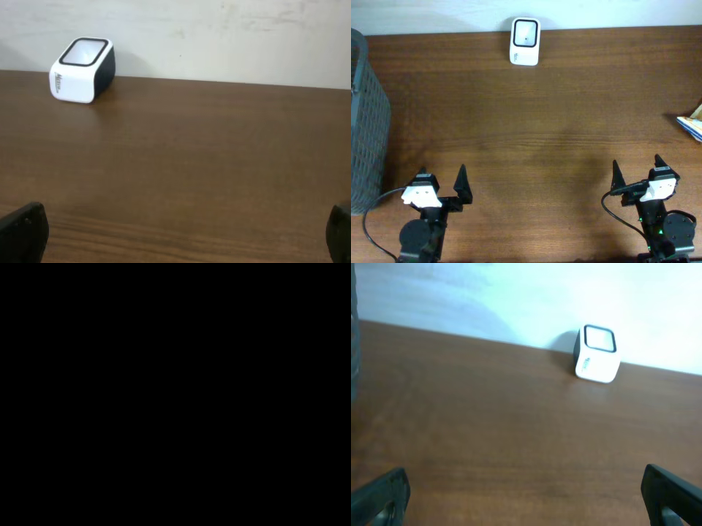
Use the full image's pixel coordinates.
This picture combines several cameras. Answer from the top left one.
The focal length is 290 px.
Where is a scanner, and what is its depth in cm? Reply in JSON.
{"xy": [82, 69], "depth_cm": 51.1}
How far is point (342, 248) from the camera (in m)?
0.085
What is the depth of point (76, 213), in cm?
31.0
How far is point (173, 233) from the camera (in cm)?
29.0
